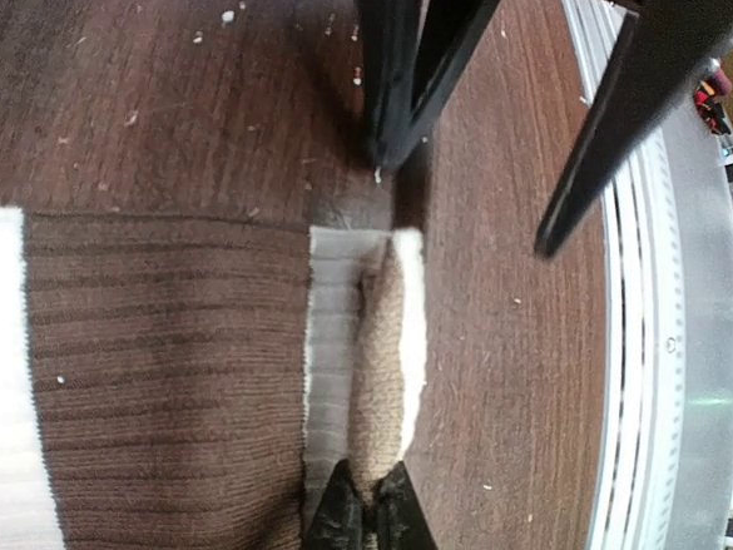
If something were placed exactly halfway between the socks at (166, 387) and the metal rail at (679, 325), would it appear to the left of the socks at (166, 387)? No
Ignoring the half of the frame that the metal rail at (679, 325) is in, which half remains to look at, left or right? Left
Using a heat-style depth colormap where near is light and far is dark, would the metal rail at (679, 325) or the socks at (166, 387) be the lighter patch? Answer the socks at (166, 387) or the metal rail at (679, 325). The socks
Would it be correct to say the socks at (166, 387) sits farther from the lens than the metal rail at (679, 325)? No
